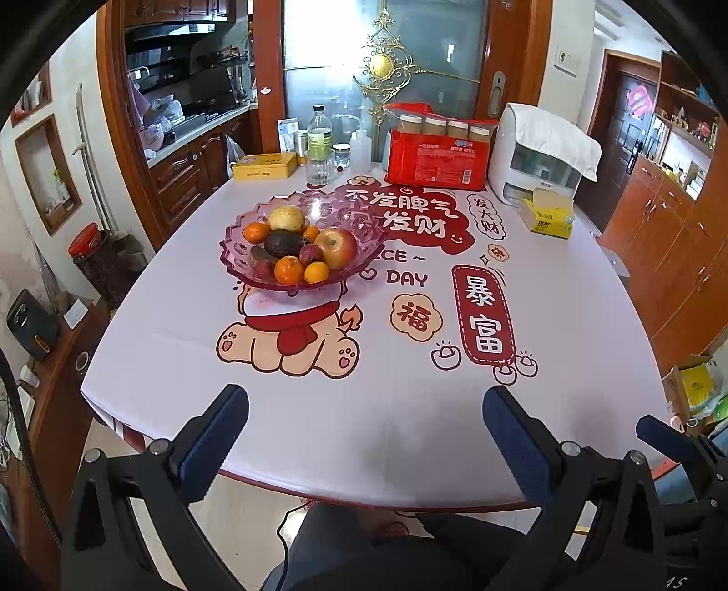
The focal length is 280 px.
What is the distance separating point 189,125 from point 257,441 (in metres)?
1.904

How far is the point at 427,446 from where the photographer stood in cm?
30.1

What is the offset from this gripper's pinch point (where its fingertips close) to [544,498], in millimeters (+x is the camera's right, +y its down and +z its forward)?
(55, 22, -75)

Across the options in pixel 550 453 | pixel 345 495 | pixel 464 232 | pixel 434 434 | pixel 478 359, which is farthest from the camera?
pixel 464 232

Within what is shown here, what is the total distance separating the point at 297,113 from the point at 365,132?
0.273 metres

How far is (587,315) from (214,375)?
683 millimetres

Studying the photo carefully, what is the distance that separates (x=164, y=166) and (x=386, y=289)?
1.512m

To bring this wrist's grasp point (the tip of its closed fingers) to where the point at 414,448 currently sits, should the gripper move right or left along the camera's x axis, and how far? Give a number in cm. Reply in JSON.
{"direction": "right", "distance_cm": 6.1}

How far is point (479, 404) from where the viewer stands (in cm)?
33.5

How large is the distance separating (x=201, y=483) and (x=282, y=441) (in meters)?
0.257

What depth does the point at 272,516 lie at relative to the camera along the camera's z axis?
2.495 ft

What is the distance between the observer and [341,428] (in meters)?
0.314

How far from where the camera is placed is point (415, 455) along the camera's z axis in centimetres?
29.3

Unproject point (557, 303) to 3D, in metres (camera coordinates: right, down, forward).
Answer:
(0.385, -0.011, 0.458)

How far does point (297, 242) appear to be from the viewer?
458mm

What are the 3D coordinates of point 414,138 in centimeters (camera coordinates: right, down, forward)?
(13.1, -42.8, 60.4)

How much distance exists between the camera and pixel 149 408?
0.982 feet

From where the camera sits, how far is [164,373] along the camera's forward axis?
33.8 cm

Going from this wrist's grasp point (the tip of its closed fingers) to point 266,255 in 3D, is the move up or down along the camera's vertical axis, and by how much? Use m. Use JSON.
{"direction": "up", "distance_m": 0.123}

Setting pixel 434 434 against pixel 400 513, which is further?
pixel 400 513

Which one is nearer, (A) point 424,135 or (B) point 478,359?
(B) point 478,359

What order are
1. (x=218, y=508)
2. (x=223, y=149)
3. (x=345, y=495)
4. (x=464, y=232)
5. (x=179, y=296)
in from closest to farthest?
(x=345, y=495) → (x=179, y=296) → (x=464, y=232) → (x=218, y=508) → (x=223, y=149)

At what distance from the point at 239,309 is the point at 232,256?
0.089m

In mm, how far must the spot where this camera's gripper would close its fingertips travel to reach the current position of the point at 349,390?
227

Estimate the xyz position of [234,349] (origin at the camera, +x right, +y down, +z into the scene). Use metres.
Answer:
(-0.186, 0.060, 0.374)

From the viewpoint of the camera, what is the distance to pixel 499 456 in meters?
0.287

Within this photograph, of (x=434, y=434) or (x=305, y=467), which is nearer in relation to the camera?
(x=305, y=467)
